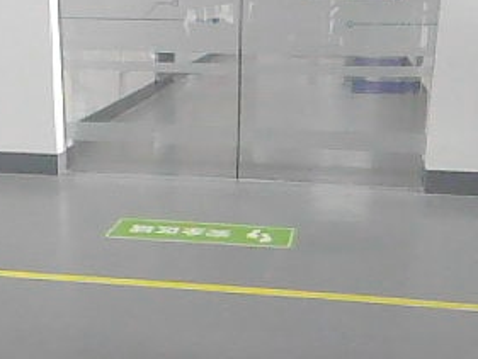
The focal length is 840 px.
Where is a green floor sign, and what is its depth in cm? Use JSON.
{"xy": [130, 227], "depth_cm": 334.0}
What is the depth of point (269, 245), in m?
3.105
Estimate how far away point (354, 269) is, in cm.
285.5
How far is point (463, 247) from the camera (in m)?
3.064
